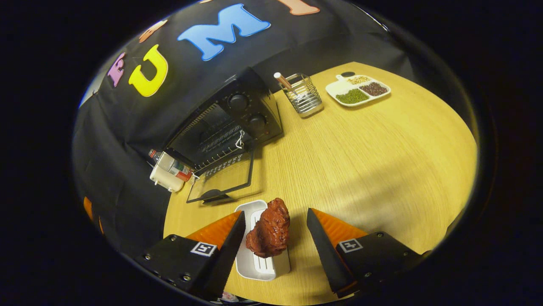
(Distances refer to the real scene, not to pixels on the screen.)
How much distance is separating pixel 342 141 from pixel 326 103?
0.516 feet

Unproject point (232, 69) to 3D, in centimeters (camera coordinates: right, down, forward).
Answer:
(-17.8, -42.6, 46.6)

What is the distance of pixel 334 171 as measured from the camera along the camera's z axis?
20.0 cm

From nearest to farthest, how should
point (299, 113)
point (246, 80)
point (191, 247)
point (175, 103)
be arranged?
point (191, 247) → point (246, 80) → point (299, 113) → point (175, 103)

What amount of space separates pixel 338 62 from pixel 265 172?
2.049ft

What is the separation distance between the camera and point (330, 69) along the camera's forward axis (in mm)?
452

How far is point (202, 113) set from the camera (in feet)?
0.847

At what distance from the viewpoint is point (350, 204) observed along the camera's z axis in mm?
154

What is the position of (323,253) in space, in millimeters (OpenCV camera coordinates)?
(38, 82, 72)

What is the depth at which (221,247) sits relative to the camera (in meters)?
0.070

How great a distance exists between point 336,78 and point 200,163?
0.548 m

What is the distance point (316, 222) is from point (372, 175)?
0.118 metres

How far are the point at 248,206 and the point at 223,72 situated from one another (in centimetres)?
60.7

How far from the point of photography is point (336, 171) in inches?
7.81

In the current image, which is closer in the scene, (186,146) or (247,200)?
(247,200)

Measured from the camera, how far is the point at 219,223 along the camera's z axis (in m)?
0.106

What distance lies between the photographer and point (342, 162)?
20.1cm

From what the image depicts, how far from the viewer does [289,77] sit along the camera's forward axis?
1.002 feet

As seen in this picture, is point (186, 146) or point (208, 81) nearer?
point (186, 146)

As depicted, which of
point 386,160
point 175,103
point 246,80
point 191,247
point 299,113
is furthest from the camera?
point 175,103

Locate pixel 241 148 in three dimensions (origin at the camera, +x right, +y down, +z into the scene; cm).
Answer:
(-7.5, -2.1, 31.1)

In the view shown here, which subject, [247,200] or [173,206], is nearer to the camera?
[247,200]

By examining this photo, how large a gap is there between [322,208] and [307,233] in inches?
1.86
